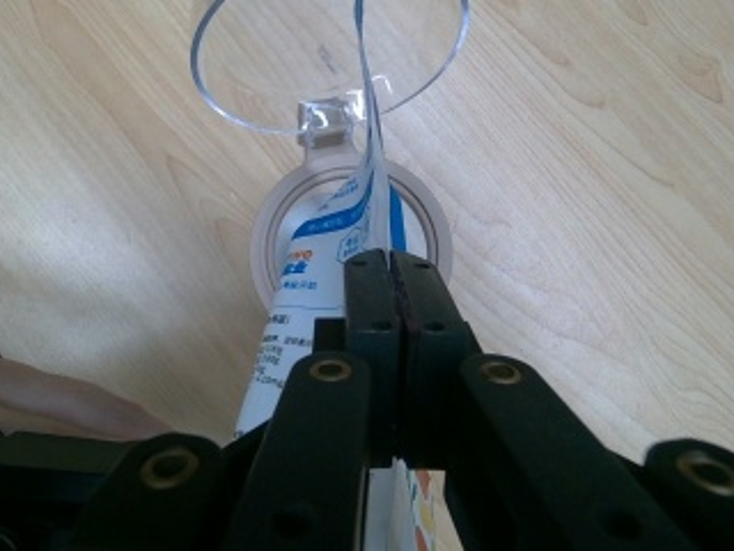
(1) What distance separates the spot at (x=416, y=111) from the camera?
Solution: Depth: 0.295 meters.
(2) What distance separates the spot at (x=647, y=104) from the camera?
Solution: Depth: 0.312 meters.
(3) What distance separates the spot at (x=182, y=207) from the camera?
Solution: Depth: 0.276 meters.
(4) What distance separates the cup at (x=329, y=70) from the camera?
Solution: Depth: 0.292 meters.
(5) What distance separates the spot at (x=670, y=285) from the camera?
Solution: Depth: 0.305 meters.
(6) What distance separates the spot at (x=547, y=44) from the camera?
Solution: Depth: 0.308 meters.
